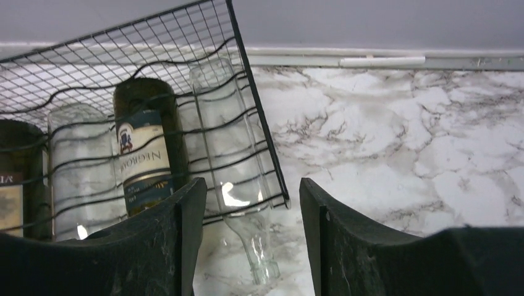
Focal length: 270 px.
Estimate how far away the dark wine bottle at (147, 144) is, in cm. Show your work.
True size ~ 6.6 cm
Edges: (119, 149), (182, 140)
Size in the image = sqrt((182 - 119)**2 + (149 - 140)**2) = 64 px
Depth = focal length * true size / size in the image = 270 * 6.6 / 64 = 27.8 cm
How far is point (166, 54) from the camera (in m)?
0.405
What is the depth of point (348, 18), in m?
0.338
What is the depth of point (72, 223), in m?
0.347
